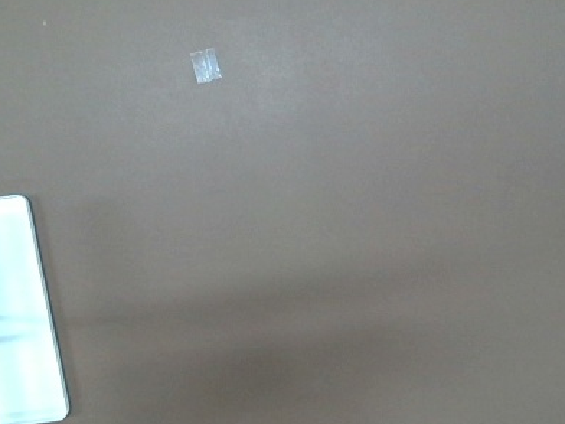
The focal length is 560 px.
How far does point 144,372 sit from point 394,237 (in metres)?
0.297

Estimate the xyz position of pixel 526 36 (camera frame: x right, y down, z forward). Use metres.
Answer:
(0.244, -0.174, 0.563)

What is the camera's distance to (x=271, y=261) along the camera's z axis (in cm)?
57.4

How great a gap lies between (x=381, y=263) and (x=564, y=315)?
8.05 inches

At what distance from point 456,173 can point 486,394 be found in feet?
0.784

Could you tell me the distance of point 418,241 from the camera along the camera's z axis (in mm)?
577

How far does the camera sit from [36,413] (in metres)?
0.576

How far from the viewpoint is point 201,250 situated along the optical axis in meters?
0.571

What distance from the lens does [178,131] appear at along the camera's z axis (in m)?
0.561

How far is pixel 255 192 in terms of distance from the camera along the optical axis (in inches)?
22.37

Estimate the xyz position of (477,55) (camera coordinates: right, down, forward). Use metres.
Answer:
(0.195, -0.156, 0.563)

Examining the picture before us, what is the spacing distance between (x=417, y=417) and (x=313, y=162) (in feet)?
0.967

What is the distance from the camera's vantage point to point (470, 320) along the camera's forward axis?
58.5cm

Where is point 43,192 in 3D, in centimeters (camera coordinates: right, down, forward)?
(-24.1, -1.9, 56.2)

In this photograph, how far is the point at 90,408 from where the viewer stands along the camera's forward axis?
1.908 feet

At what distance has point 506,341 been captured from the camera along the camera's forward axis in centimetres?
58.8

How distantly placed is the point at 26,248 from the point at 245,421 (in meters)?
0.290

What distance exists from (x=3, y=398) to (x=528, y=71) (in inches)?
25.09
